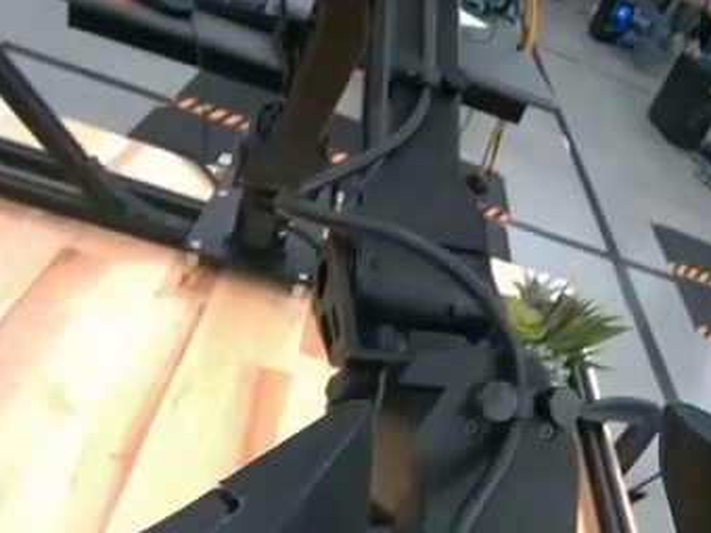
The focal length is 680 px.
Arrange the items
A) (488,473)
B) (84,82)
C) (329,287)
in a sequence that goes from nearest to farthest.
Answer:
(488,473), (329,287), (84,82)

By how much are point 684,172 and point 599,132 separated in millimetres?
607

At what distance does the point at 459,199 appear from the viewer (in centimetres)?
30.5

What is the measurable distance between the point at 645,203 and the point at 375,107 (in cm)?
353.5

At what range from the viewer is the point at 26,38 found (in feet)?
9.488

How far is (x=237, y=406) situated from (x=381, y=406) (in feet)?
1.189

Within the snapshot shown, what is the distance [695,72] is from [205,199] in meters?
4.461

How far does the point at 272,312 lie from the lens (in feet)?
2.219

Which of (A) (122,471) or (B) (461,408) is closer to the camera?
(B) (461,408)

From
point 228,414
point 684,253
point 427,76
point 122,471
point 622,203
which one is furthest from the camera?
point 622,203

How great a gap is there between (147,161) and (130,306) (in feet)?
0.786

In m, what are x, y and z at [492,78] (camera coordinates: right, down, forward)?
(0.214, -0.290, 1.048)

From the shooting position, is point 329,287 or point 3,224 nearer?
point 329,287

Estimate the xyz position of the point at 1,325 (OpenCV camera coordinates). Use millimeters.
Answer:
(-273, 47, 575)

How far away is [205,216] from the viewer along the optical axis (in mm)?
729

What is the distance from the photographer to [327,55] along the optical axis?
52.0 cm

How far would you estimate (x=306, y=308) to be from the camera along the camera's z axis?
708mm

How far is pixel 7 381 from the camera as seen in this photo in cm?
53.3

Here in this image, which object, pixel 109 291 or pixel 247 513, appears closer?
pixel 247 513

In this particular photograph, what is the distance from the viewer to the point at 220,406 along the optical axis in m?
0.566

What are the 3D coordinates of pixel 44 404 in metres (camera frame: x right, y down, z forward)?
(-0.222, 0.101, 0.525)

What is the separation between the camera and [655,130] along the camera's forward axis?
4580 millimetres

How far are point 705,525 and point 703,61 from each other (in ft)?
16.208
